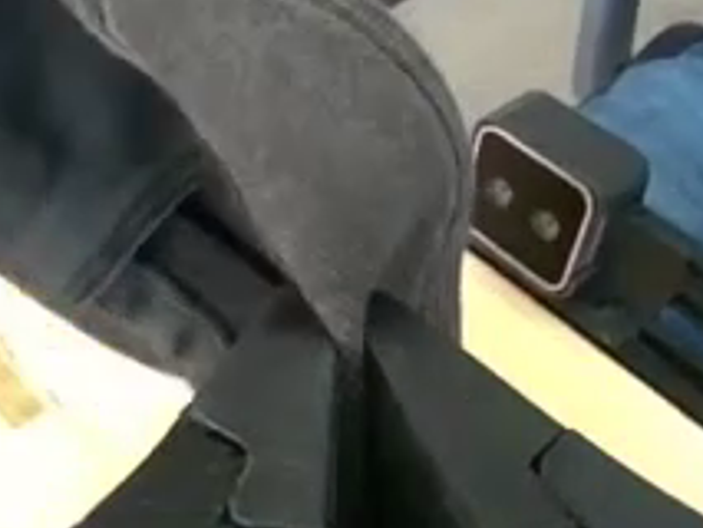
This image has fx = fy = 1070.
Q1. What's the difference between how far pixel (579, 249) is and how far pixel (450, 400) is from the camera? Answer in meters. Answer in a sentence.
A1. Depth-wise, pixel (579, 249) exceeds pixel (450, 400) by 0.235 metres.

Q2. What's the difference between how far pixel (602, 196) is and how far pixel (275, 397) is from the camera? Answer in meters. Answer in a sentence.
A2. Depth-wise, pixel (602, 196) exceeds pixel (275, 397) by 0.223 metres.

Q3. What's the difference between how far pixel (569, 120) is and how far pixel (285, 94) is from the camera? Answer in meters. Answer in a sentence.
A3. Depth-wise, pixel (569, 120) exceeds pixel (285, 94) by 0.214 metres.

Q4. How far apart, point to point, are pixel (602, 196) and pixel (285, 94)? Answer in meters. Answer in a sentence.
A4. The direct distance between pixel (602, 196) and pixel (285, 94) works out to 0.212 metres.

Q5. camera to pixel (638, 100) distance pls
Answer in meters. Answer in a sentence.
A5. The camera sees pixel (638, 100) at a depth of 0.678 metres.

